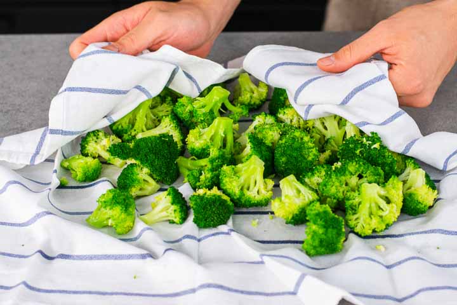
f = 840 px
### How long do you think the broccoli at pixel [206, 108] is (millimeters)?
Probably 65 mm.

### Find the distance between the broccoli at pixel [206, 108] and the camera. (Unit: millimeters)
About 754 mm.

